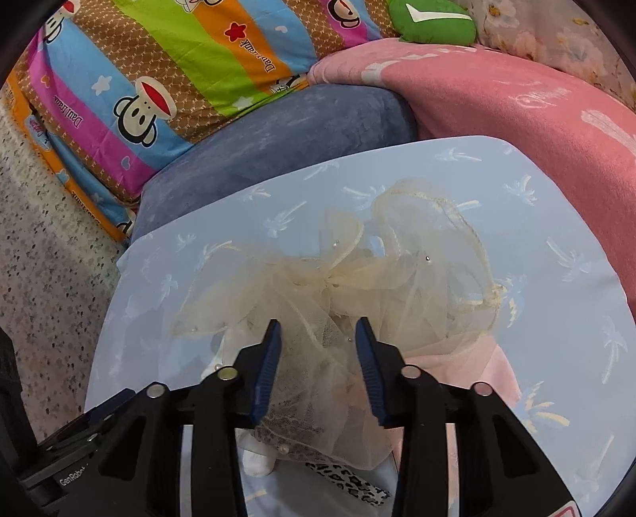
Relative to the camera, the surface at (349, 373) sits at a depth of 0.129 meters.
Measured from the camera, the closer of the surface at (138, 260) and the surface at (436, 172) is the surface at (436, 172).
The surface at (243, 244) is more remote from the camera than the surface at (344, 350) by 0.124 meters.
A string stretched from the surface at (138, 260) to the surface at (440, 348) would measure 0.448 meters.
The distance between the lens and the surface at (440, 348) is 0.118 meters.
